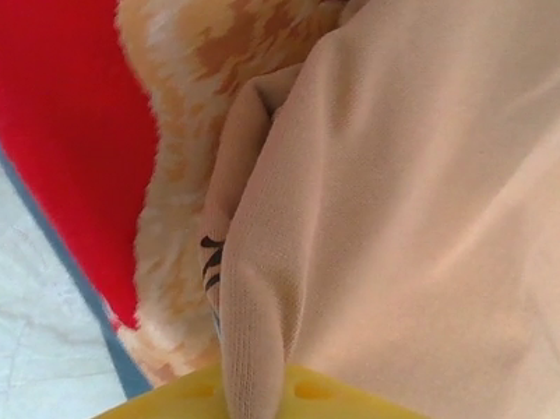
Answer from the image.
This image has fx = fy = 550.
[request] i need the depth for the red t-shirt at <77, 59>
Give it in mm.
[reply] 99 mm
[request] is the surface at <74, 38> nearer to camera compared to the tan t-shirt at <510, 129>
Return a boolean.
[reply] True
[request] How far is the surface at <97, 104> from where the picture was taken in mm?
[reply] 103 mm
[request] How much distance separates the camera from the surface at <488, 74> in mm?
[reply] 125 mm
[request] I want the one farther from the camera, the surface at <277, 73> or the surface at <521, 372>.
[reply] The surface at <521, 372>
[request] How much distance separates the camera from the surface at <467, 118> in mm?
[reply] 127 mm
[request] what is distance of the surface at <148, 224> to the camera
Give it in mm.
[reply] 114 mm
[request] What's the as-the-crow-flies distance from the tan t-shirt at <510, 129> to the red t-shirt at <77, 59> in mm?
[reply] 100 mm
